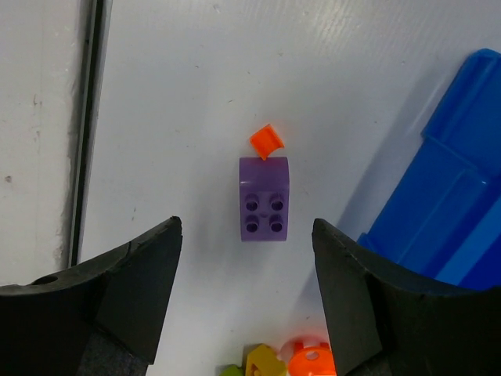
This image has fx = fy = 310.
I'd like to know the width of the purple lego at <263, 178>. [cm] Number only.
3.1

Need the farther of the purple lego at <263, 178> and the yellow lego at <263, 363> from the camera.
yellow lego

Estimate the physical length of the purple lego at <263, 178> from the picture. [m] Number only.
0.054

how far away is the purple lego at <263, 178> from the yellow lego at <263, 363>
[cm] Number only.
17.4

